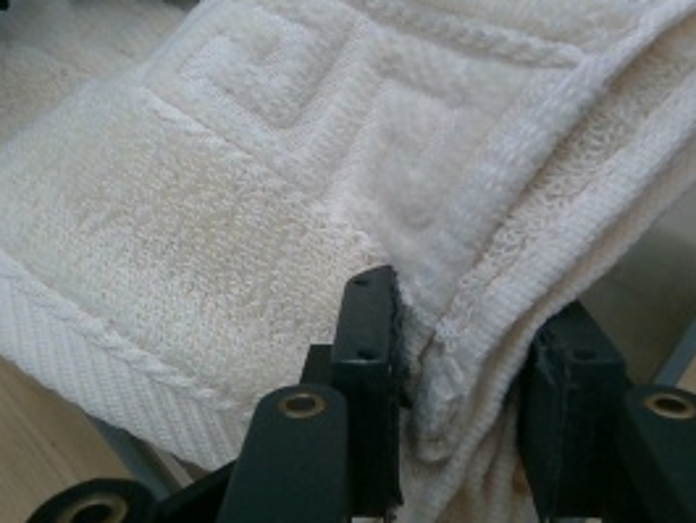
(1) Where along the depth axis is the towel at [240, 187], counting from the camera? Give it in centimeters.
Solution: 10.6 cm
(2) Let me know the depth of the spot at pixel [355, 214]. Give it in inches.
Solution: 3.9 in
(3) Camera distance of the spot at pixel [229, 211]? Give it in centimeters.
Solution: 10.6 cm
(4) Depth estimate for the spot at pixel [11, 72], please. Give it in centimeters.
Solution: 14.3 cm
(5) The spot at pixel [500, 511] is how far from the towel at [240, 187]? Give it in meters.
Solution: 0.072 m
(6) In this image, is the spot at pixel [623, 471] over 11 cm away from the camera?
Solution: no
